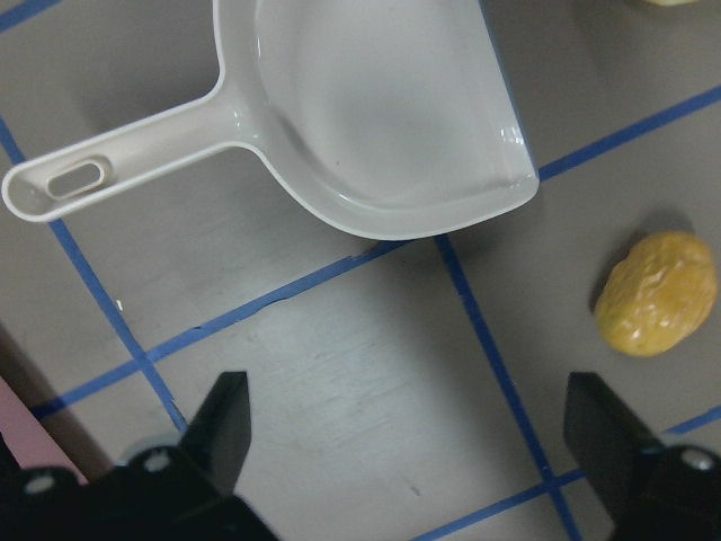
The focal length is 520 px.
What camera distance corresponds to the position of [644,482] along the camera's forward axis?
10.1 cm

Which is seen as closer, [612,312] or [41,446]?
[612,312]

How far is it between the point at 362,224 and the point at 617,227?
190 millimetres

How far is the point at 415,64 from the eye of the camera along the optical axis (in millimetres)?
333

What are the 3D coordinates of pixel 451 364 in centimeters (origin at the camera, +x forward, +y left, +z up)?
(38.7, -6.4, -7.1)

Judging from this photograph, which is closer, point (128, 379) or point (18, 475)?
point (18, 475)

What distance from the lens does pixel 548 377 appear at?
15.34 inches

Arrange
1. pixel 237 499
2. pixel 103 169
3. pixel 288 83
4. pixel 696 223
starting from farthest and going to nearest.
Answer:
pixel 696 223
pixel 288 83
pixel 103 169
pixel 237 499

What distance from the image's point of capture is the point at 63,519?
3.37 inches

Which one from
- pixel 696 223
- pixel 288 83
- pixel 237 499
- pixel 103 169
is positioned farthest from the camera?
pixel 696 223

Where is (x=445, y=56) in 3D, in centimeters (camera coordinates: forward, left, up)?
(33.1, -5.1, 13.5)

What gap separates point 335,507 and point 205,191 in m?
0.259

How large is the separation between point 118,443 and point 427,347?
243mm

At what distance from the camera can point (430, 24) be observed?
0.327 metres

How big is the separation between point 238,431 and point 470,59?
0.283 meters

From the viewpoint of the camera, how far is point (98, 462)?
1.290 feet

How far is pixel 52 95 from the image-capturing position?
1.191 ft

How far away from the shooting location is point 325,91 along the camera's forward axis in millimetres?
333

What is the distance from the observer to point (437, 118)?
33.8 cm

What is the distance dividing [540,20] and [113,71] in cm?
29.6

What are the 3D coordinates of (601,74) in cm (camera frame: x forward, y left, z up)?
(36.2, -16.4, 13.5)

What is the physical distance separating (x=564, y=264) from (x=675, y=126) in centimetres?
12.3

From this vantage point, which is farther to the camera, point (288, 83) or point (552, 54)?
point (552, 54)
